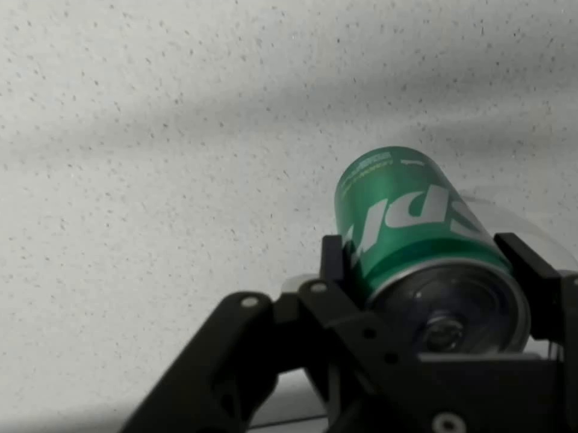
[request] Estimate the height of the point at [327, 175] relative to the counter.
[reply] 0.0 cm
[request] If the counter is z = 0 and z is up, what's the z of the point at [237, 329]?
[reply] 23.5 cm
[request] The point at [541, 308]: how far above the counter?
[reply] 21.8 cm
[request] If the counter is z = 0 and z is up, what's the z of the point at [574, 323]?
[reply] 24.8 cm
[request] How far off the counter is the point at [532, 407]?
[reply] 26.6 cm
